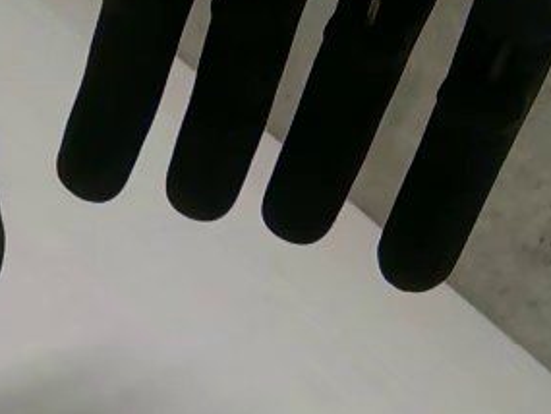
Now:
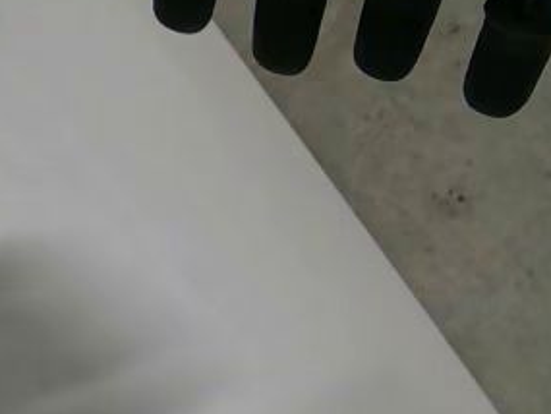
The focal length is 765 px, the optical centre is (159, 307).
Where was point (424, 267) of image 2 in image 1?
[532, 322]
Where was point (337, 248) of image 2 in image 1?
[441, 324]
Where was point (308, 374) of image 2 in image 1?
out of view
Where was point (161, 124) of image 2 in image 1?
[241, 242]
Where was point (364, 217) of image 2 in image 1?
[456, 283]
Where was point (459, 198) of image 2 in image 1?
out of view
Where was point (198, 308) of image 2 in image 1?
out of view
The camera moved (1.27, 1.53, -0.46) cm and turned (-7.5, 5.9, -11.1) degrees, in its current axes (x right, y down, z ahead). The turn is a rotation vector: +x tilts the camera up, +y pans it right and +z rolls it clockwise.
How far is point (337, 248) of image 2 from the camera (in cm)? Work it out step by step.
Match in image 1: (441, 324)
Lens distortion: small
With the camera's turn undone = (441, 324) rotated by (7.5, -5.9, 11.1) degrees = (356, 270)
Shift in y = 270 - 248 = 22 px
Pixels from centre = 270 - 307 = -37 px
Depth = (focal length * move down - pixels from centre * move ahead) / shift = (765 * 1.53 - (-37) * (-0.46)) / 22 = (1170.45 - 17.02) / 22 = 1153.43 / 22 = 52.4 cm
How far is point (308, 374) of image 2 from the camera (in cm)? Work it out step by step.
Match in image 1: out of view, so can't triangulate
Depth by eye ≈ 37.3 cm
